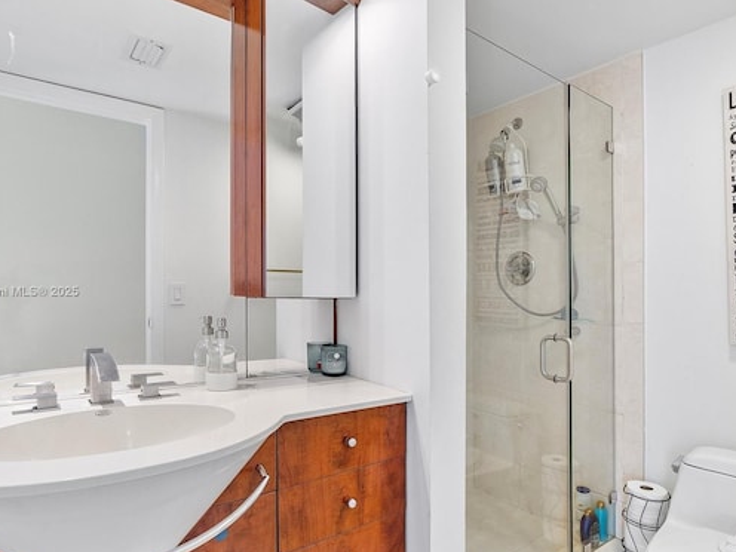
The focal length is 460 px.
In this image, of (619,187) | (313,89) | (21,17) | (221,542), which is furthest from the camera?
(619,187)

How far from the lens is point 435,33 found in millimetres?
1311

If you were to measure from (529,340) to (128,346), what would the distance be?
1.34 metres

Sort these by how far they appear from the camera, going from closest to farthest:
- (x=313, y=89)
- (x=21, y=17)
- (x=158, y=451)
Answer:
1. (x=158, y=451)
2. (x=21, y=17)
3. (x=313, y=89)

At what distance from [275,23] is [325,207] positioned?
0.58 m

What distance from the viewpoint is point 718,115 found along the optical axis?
182cm

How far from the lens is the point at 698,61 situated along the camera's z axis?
1.88m

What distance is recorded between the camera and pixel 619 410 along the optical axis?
2047mm

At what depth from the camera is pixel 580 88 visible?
221 centimetres

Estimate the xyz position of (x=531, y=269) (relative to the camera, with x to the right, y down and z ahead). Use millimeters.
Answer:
(608, -23, 1726)

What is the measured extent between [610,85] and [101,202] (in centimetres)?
213

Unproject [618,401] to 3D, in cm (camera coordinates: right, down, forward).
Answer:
(111, 56, 205)

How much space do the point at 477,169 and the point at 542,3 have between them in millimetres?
677

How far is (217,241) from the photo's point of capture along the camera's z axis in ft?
4.64

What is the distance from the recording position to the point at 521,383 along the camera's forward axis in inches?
66.9

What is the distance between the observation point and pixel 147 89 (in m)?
1.35

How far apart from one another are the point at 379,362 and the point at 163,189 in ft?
2.70

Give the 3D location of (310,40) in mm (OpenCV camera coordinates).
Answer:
(-185, -757, 1521)

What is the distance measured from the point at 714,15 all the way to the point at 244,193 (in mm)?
1870

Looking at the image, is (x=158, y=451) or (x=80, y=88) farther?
(x=80, y=88)

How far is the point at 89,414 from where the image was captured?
1055mm

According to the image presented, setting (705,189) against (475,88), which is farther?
(705,189)

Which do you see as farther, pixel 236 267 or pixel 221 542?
pixel 236 267
